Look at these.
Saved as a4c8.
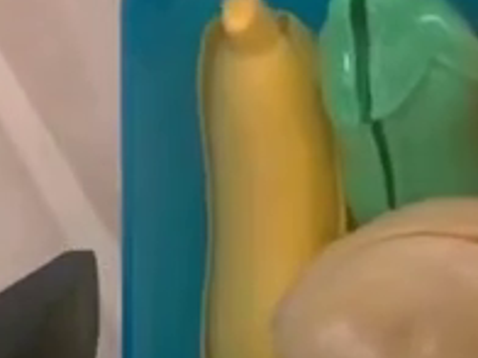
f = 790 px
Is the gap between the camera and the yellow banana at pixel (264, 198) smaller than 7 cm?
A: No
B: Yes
A
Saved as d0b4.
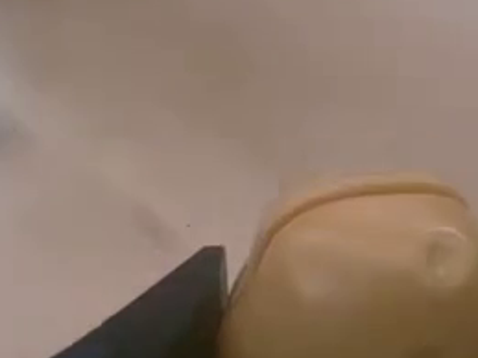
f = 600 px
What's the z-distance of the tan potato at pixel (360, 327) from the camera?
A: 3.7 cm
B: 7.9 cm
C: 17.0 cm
B
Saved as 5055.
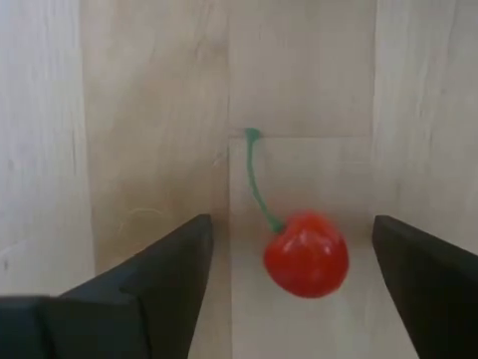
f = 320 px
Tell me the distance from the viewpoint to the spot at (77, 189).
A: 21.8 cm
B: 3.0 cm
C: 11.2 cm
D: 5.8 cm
C
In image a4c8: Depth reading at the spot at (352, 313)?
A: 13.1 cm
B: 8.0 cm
A
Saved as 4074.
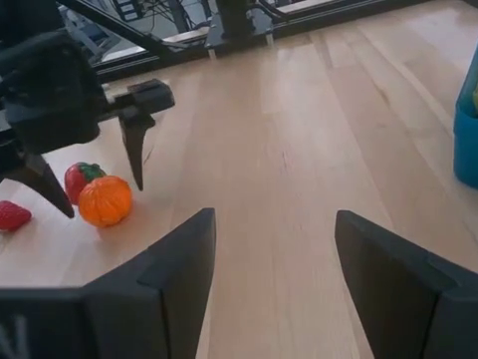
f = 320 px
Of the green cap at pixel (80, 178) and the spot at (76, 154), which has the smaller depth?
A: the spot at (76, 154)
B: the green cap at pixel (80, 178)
B
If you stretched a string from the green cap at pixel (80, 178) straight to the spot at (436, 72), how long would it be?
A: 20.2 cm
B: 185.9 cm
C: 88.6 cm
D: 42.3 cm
D
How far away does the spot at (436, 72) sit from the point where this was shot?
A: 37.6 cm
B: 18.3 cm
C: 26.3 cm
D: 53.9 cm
A
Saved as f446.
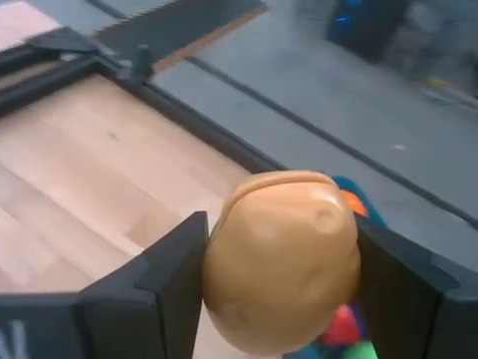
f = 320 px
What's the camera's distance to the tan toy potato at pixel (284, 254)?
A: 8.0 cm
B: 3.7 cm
A
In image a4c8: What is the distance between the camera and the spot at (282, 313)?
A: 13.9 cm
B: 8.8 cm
A
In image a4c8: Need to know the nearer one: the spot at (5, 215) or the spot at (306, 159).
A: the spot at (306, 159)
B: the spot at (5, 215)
A
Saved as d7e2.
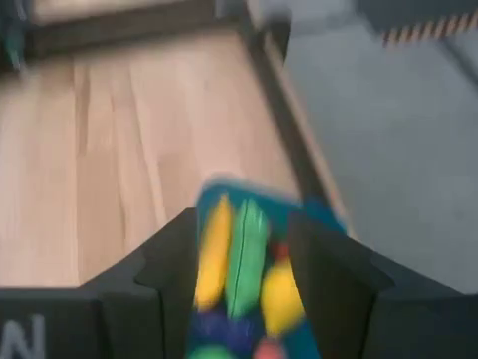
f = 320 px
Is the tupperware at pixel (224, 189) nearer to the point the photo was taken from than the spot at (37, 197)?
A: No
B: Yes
B
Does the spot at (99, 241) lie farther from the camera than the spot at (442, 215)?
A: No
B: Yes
A
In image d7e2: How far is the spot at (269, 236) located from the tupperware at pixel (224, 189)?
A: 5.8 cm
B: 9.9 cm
A
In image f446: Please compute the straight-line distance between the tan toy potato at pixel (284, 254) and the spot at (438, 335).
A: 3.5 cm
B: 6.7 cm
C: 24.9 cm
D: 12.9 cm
A
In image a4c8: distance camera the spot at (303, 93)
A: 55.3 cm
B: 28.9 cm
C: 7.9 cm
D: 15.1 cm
D
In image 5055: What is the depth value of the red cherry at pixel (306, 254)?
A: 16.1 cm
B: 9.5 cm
B
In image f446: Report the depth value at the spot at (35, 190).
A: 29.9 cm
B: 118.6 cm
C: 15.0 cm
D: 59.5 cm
A
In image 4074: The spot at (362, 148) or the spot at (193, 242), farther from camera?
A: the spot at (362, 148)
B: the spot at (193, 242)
A
